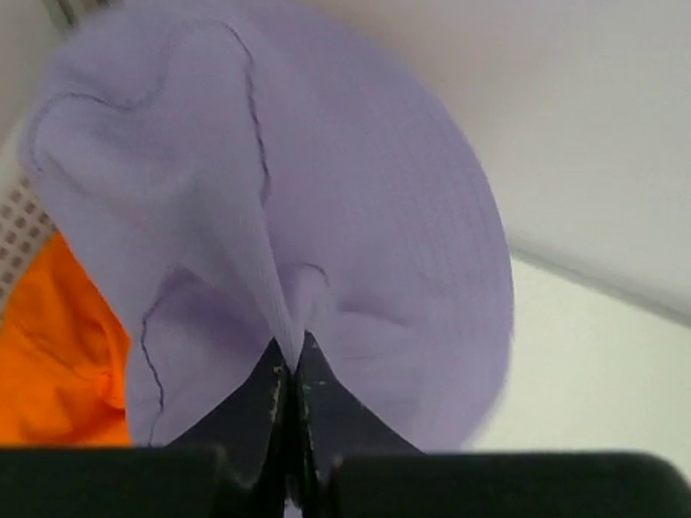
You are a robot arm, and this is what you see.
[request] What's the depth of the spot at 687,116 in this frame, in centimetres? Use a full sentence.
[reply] Looking through the camera, the spot at 687,116 is about 26.8 cm away.
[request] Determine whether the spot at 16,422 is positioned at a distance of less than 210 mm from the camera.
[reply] No.
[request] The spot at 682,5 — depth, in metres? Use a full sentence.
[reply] The distance from the camera to the spot at 682,5 is 0.220 m.
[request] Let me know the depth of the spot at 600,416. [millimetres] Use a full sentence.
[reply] The distance from the camera to the spot at 600,416 is 411 mm.
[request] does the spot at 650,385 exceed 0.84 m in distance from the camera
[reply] No.
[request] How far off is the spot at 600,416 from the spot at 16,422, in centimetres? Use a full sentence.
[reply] The 3D distance between the spot at 16,422 and the spot at 600,416 comes to 36.1 cm.
